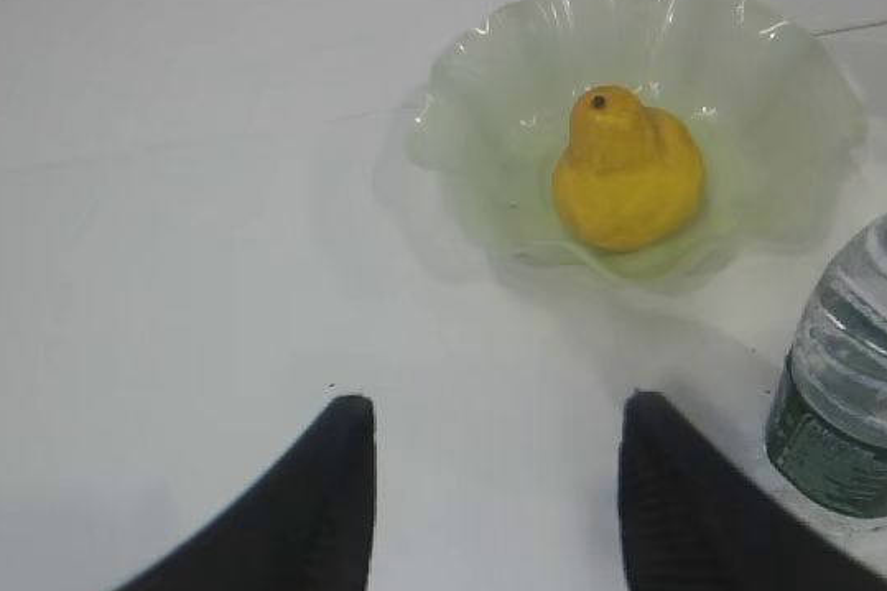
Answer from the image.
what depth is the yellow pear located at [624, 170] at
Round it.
It's about 15 in away.
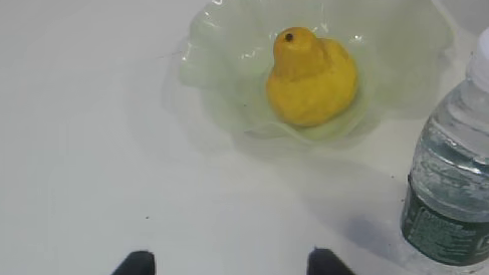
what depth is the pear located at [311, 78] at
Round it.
It's about 15 in away.
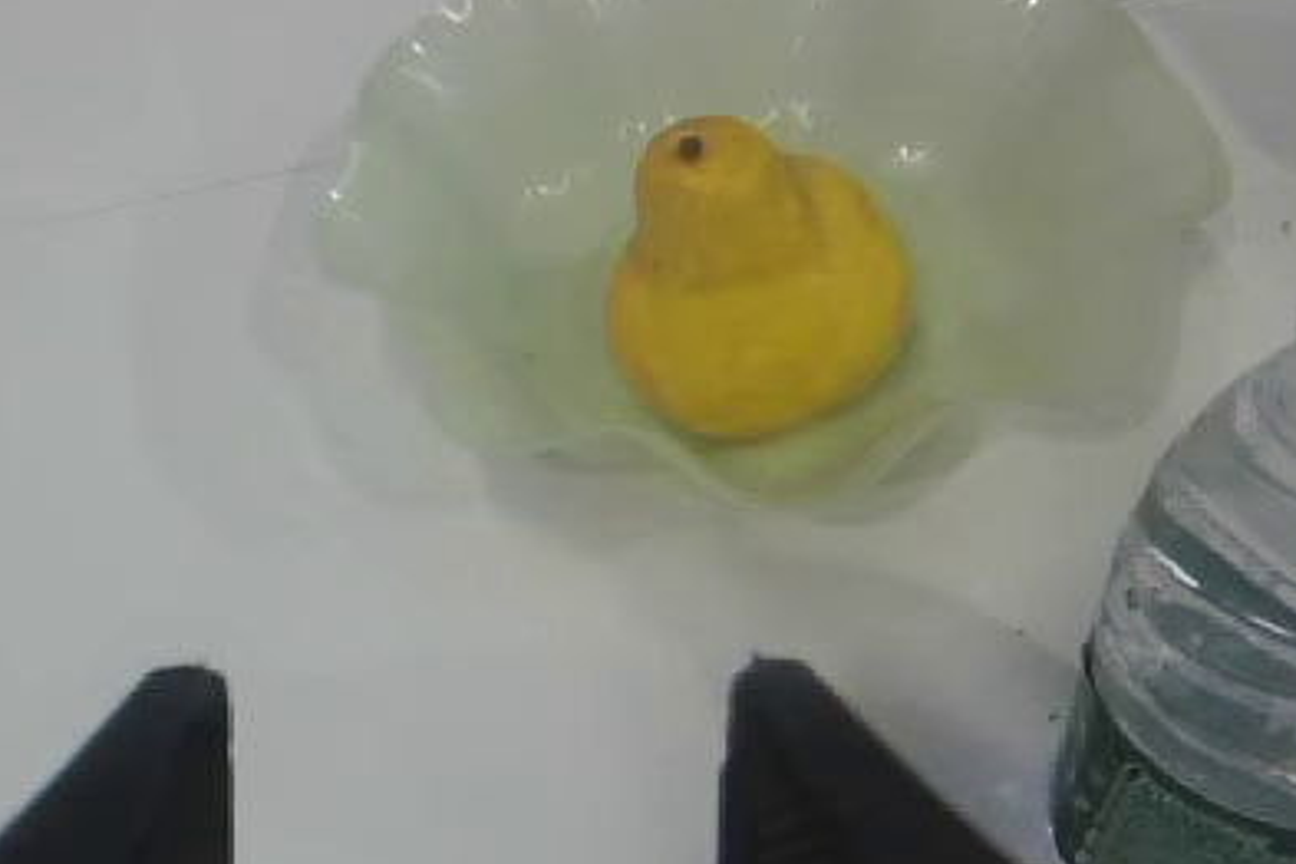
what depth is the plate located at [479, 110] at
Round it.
It's about 18 in away.
